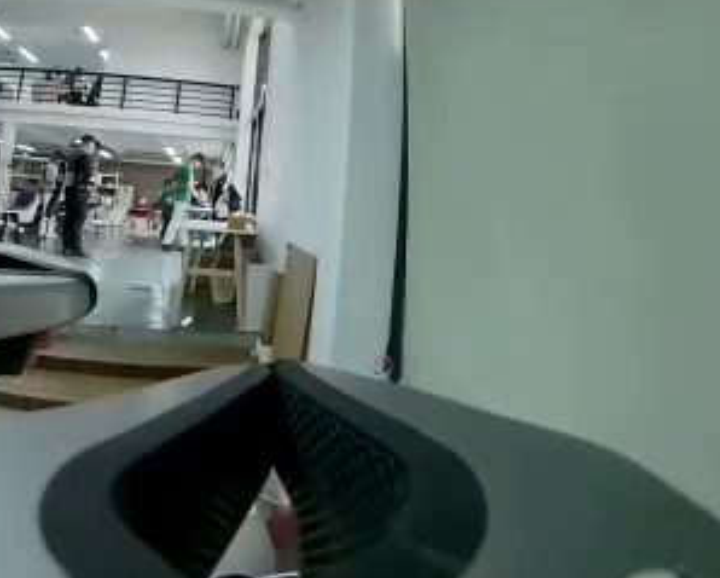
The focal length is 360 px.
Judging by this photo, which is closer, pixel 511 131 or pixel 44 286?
pixel 44 286

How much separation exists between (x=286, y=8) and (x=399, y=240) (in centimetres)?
191.4

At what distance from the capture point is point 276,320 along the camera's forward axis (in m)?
2.47

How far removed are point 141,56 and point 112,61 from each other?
0.39 meters

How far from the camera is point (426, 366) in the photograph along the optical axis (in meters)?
1.43

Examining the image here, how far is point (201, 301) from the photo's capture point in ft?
10.74

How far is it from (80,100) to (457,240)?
4708mm

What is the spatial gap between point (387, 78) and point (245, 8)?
59.68 inches

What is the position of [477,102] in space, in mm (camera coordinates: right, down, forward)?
(385, -550, 1041)

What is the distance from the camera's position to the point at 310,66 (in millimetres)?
1870

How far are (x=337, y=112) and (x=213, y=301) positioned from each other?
2477 millimetres

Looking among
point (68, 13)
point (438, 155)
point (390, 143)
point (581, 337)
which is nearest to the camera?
point (581, 337)

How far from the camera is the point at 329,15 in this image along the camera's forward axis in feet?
5.01

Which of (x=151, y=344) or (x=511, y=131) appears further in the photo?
(x=151, y=344)

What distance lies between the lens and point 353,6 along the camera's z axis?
4.174ft

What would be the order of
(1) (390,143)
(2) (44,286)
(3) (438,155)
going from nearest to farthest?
(2) (44,286)
(3) (438,155)
(1) (390,143)

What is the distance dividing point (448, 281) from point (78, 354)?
87.56 inches

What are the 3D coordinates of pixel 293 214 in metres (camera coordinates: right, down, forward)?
(-0.410, -0.462, 2.246)

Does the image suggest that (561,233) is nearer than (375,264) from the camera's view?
Yes

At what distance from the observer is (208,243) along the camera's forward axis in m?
3.00

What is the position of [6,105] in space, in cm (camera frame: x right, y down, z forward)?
(-453.6, -213.1, 292.7)

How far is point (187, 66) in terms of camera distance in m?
3.53

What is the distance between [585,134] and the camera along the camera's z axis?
731mm
